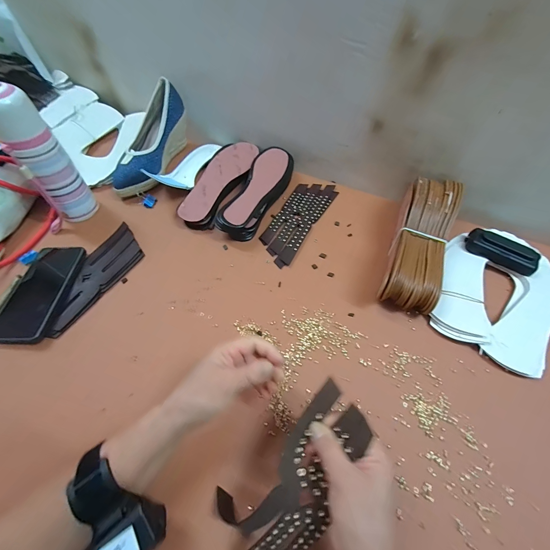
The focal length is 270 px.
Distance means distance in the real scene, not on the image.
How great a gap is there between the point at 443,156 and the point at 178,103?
20.22 inches

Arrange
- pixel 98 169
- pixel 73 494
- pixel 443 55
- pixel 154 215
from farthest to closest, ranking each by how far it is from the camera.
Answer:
pixel 98 169 → pixel 154 215 → pixel 443 55 → pixel 73 494

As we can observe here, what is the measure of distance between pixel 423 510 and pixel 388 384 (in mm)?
130

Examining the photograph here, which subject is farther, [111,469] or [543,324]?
[543,324]

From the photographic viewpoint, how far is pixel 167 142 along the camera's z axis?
0.549 meters

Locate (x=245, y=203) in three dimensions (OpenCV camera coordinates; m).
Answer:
(-0.052, -0.125, 0.473)

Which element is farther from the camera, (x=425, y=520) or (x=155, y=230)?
(x=155, y=230)

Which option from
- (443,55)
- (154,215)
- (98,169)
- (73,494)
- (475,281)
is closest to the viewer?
(73,494)

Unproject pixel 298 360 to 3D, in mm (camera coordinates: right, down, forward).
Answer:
(32, 119, 381)

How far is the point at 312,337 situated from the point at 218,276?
17.9 cm

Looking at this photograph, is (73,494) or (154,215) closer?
(73,494)

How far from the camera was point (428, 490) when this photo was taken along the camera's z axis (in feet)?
1.012

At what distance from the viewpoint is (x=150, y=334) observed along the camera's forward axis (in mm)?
390

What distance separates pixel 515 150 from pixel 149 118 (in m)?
0.669

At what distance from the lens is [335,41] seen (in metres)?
0.496

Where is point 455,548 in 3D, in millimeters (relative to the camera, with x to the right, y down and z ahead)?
(186, 282, 284)

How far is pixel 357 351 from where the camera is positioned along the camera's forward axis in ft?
1.283

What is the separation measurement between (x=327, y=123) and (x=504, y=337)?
19.66 inches

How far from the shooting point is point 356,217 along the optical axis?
1.740 ft

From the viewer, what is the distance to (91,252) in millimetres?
450

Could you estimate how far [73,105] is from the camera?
1.953 ft

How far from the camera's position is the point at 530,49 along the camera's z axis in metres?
0.364

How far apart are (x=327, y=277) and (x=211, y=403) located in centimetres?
27.2
